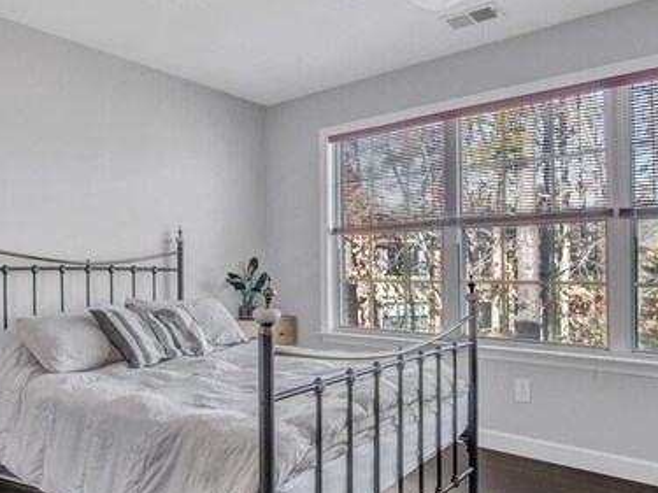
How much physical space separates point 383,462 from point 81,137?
2.66 metres

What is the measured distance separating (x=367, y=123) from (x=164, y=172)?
1.54 m

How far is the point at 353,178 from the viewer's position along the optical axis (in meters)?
4.36

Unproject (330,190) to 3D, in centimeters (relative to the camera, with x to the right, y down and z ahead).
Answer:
(0, -44, 443)

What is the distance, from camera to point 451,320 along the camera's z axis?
376cm

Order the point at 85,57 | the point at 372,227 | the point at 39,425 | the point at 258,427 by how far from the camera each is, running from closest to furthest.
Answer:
the point at 258,427 < the point at 39,425 < the point at 85,57 < the point at 372,227

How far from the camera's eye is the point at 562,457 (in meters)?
3.25

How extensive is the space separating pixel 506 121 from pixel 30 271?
304 cm

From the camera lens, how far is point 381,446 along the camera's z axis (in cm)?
210

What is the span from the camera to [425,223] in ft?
12.9

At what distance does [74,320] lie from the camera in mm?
2748

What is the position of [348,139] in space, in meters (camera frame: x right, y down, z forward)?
(0.13, -0.82, 4.35)

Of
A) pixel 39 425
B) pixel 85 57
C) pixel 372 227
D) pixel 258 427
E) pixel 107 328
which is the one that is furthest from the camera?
pixel 372 227

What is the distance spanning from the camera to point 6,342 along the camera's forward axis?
2.62 meters

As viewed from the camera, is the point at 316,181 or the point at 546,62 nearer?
the point at 546,62

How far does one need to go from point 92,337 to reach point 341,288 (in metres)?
2.13

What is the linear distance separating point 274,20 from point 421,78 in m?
1.20

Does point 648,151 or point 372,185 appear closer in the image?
point 648,151

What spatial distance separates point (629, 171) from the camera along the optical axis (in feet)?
10.5

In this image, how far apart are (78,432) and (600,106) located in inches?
125

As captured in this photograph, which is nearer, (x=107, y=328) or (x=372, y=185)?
(x=107, y=328)

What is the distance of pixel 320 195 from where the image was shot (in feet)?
14.5

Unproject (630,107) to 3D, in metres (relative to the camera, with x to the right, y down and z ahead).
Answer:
(1.64, -0.75, 3.23)
